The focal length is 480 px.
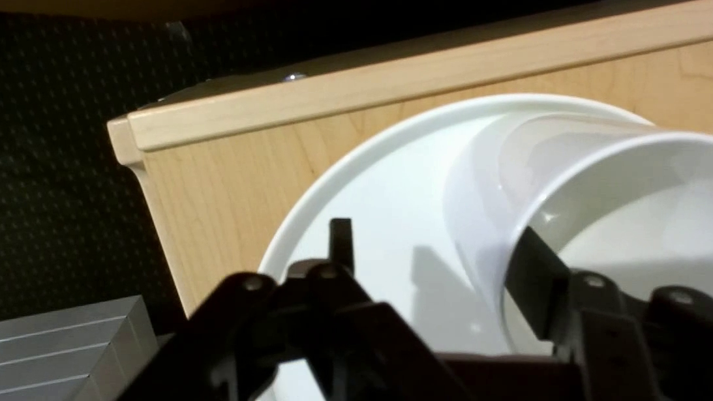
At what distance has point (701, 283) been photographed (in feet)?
0.634

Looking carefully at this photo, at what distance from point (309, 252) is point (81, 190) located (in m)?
0.937

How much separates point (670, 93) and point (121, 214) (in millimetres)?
1027

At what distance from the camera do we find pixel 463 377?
0.090 metres

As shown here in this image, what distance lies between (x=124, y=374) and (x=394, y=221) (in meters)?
0.724

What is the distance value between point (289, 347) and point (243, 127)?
0.137 meters

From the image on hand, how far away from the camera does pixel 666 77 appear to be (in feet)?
0.763

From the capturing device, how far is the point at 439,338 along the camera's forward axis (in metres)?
0.266

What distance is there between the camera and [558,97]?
0.223 m

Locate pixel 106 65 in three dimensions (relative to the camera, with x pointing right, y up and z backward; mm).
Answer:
(-486, 263, -923)

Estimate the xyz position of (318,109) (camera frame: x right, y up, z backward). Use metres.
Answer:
(-0.018, 0.044, -0.228)

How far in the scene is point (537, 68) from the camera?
22.6 centimetres

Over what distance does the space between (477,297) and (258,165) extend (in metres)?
0.135

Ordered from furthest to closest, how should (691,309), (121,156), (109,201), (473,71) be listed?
(109,201) → (121,156) → (473,71) → (691,309)

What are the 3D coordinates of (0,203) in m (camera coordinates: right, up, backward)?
(-0.742, -0.005, -0.989)

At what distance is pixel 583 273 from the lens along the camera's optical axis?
131 mm

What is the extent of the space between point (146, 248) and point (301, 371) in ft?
2.928

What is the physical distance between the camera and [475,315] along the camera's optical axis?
0.863 ft

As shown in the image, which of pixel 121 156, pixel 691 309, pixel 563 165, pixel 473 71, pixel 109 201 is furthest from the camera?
pixel 109 201

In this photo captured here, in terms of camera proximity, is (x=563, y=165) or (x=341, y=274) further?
(x=563, y=165)

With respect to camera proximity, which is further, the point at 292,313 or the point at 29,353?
the point at 29,353

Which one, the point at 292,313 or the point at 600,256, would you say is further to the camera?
the point at 600,256

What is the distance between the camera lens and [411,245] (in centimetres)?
24.7
